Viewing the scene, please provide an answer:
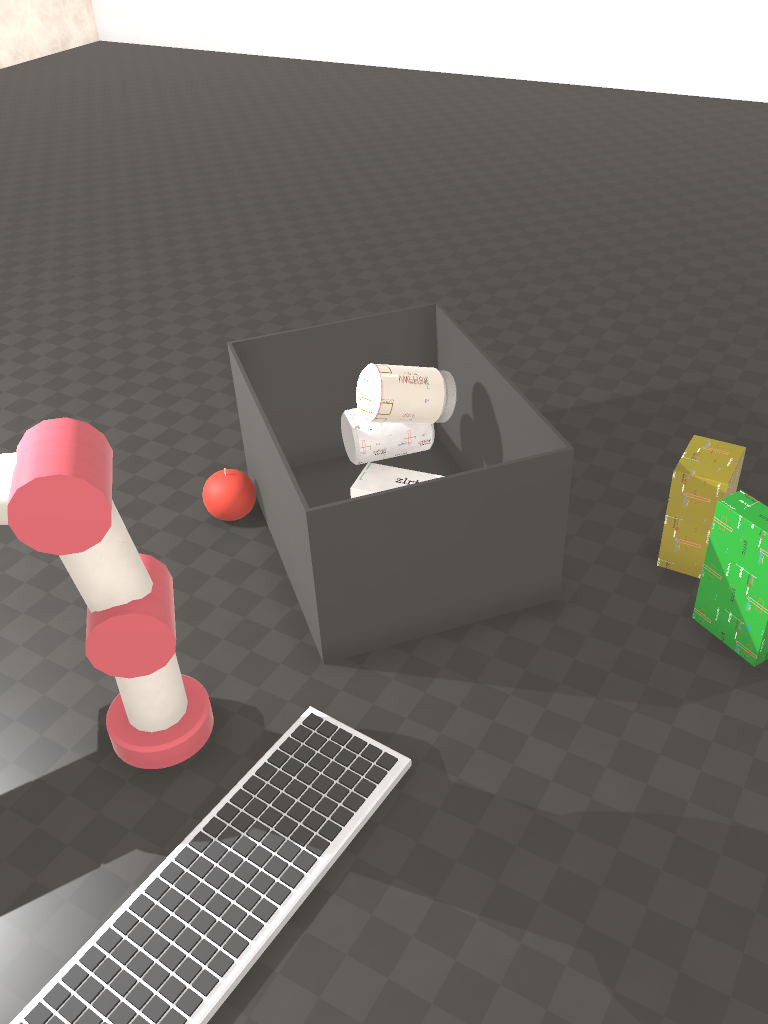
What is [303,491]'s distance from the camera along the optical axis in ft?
4.413

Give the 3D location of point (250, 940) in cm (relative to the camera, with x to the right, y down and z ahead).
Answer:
(-11.5, 36.8, 80.8)

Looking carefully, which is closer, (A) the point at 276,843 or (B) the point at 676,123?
(A) the point at 276,843

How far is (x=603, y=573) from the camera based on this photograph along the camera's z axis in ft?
3.884

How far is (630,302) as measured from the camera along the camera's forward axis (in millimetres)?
1792

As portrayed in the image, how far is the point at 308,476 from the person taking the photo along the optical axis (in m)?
1.374

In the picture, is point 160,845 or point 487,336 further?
point 487,336

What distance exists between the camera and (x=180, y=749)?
96.3 cm

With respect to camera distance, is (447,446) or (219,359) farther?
(219,359)

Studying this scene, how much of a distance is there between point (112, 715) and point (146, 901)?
0.699 feet

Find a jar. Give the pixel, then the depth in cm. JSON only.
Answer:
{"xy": [405, 394], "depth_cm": 115.7}

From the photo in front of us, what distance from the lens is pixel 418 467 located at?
1.381 meters

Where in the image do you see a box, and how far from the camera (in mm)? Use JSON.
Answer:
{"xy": [697, 501], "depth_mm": 1108}

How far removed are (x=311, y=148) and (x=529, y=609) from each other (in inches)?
76.36

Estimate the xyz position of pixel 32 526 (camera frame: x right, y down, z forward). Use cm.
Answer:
(-28.9, 1.2, 77.5)

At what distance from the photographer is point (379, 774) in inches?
36.83

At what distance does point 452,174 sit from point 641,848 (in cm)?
195.1

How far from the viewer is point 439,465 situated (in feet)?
4.535

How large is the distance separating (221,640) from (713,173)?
1.882 m
